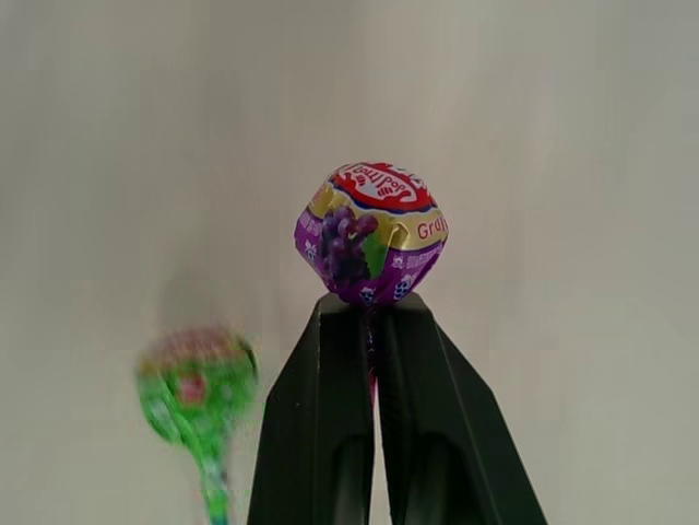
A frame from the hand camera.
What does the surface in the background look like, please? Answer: A plain, pale surface
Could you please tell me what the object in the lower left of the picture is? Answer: It is a lollipop in a mostly green wrapper.
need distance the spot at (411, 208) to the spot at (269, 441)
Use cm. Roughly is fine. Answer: The distance from the spot at (411, 208) to the spot at (269, 441) is 5 centimeters.
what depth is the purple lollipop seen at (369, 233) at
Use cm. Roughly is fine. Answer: The purple lollipop seen at (369, 233) is at a depth of 8 centimeters.
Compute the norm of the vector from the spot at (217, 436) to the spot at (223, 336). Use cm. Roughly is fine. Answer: In the real scene, the spot at (217, 436) and the spot at (223, 336) are separated by 3 centimeters, point to point.
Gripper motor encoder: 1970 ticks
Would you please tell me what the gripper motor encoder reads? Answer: 1970 ticks
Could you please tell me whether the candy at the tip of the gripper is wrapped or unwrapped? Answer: Still wrapped
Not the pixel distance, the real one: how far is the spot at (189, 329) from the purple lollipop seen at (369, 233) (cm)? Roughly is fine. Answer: A string stretched from the spot at (189, 329) to the purple lollipop seen at (369, 233) would measure 7 centimeters.
